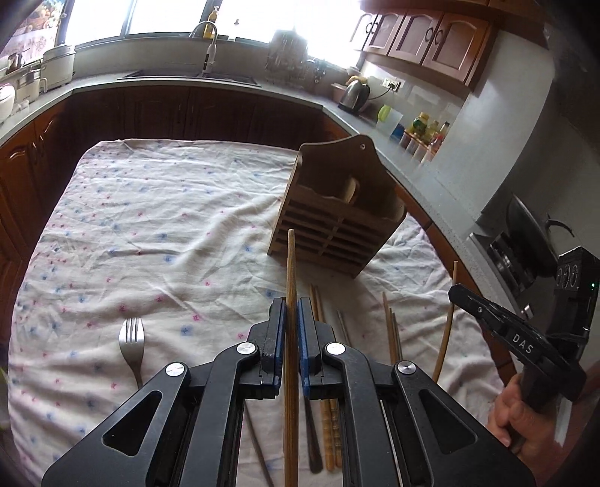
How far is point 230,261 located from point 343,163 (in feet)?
0.64

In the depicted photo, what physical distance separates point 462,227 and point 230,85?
3.761 ft

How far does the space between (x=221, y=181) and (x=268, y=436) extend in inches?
15.59

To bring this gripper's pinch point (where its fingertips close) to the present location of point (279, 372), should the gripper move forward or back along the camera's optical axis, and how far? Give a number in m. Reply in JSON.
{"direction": "back", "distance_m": 0.062}

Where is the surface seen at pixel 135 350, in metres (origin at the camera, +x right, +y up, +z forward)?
(-0.147, -0.101, 0.170)

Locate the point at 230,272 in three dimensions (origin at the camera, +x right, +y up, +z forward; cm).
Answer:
(-7.2, -3.3, 28.1)

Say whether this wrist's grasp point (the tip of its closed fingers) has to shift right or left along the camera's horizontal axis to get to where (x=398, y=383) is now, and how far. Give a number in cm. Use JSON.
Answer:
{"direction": "right", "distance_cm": 3.4}

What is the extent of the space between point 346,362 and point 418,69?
144.9 centimetres

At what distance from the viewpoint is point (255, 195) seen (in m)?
0.40

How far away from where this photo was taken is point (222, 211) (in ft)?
1.14

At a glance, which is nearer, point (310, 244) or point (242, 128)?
point (310, 244)

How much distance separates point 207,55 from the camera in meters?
1.02

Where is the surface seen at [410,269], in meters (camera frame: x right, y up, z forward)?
(0.237, -0.046, 0.404)

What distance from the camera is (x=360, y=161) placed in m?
0.28

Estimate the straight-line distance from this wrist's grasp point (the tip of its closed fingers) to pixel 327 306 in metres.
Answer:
0.17

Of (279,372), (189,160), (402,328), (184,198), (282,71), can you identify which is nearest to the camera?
(279,372)

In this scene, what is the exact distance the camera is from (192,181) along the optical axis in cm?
38.0

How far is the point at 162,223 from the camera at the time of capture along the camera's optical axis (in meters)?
0.29

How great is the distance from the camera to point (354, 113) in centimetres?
120.1

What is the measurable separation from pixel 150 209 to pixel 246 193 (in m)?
0.17

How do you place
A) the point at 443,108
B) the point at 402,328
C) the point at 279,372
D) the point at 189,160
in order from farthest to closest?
the point at 443,108 → the point at 189,160 → the point at 402,328 → the point at 279,372

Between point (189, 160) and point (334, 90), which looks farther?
point (334, 90)

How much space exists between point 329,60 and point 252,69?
683 millimetres

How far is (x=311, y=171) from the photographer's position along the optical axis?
289mm

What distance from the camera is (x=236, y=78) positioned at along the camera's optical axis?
43.71 inches

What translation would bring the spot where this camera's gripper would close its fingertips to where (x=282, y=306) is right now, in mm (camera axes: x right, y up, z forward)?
(-3, 5, -18)

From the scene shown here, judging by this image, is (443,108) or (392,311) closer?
(392,311)
